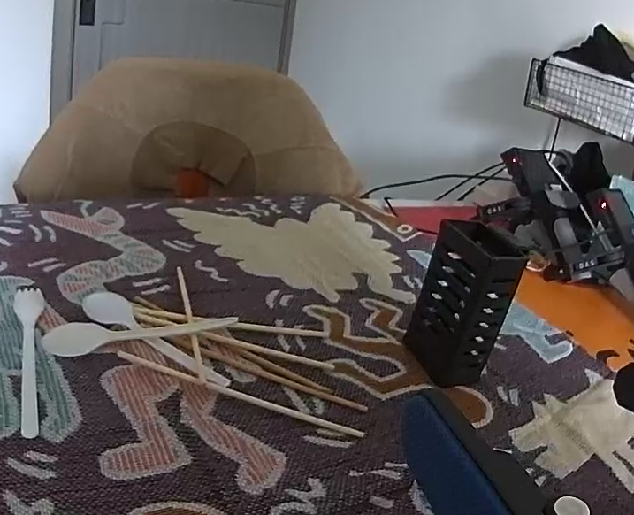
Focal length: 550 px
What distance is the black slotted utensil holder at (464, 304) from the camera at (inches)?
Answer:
17 in
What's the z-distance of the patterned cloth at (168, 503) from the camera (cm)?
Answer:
28 cm
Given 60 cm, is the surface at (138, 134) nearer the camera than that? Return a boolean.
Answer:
false
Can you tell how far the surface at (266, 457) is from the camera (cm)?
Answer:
34 cm
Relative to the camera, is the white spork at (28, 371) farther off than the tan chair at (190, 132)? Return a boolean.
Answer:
false
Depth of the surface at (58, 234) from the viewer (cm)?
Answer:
55 cm
